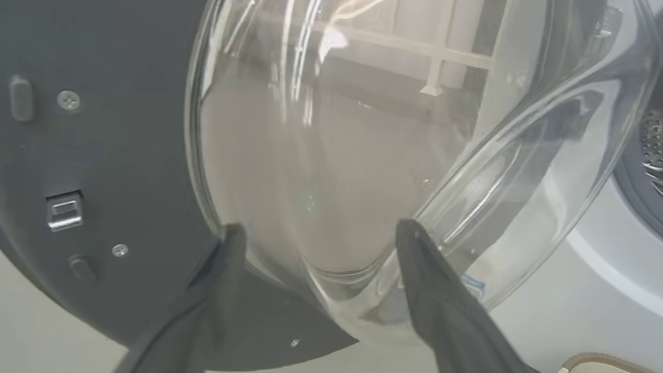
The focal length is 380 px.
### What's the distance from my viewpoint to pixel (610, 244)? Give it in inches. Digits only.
17.4

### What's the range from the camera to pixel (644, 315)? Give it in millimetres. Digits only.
453

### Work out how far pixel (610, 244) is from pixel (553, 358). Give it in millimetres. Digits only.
218

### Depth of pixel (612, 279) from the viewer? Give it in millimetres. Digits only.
457

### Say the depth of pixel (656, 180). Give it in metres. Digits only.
0.393

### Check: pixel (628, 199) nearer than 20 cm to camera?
no

